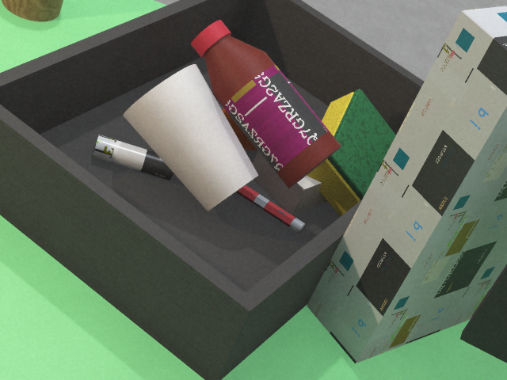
The pencil at (272, 209): more than 200 centimetres from the lens or not? Return a boolean.
False
Quick one: depth of point (246, 65)? Tell me briefly.
Roughly 84.9 centimetres from the viewpoint.
distance camera the sponge at (355, 152)
Tell me briefly.
92.7 centimetres, roughly.
camera to the battery at (131, 157) distance pls
Tell me briefly.
The depth is 88.7 centimetres.
Any idea how far the cup at (192, 136) is from point (293, 104)? Tell me briefly.
~8.0 centimetres
dist the pencil at (272, 209) to the sponge at (355, 152)? Tell me briefly.
approx 8.5 centimetres
